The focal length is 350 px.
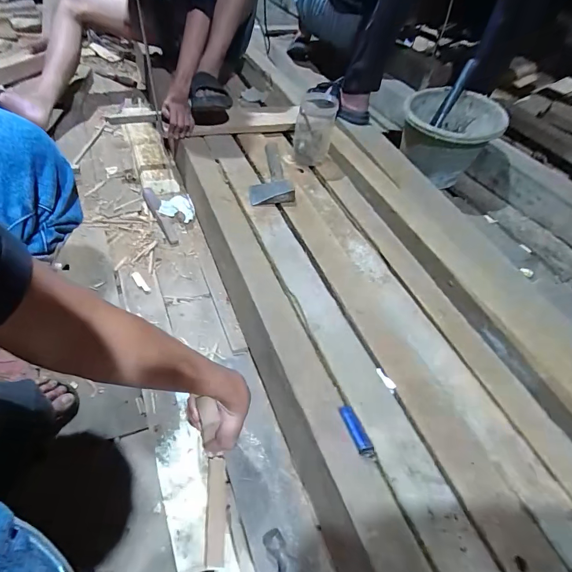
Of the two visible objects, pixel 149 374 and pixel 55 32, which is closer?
pixel 149 374

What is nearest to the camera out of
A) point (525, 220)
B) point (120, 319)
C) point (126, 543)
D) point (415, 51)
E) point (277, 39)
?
point (120, 319)

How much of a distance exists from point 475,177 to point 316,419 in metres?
1.038

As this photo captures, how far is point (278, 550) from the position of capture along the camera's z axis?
483 mm

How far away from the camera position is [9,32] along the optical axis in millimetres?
1584

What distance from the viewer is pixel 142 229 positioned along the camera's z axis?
90.3 cm

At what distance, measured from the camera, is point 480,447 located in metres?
0.540

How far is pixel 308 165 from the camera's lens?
1.009m

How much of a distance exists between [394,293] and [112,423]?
0.589 m

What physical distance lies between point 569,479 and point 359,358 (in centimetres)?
31.5

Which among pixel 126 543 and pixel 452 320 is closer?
pixel 126 543

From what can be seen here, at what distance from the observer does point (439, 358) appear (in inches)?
25.00

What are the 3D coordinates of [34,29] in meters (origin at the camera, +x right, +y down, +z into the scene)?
(-1.229, -1.233, 1.634)

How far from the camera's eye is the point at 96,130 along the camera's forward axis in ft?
3.838

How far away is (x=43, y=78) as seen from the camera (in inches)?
52.02

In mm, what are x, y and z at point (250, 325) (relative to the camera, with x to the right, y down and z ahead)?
(-80, 87, 724)

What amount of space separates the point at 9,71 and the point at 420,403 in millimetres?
1908

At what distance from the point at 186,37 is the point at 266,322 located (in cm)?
103.2

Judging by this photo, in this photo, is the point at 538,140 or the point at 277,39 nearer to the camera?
the point at 538,140

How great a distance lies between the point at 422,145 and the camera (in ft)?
3.629

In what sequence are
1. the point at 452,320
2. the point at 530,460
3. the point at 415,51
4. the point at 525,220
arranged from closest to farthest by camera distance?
the point at 530,460 < the point at 452,320 < the point at 525,220 < the point at 415,51

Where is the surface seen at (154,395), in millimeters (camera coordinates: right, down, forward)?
(-255, 211, 628)

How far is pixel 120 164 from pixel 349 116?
0.799 metres
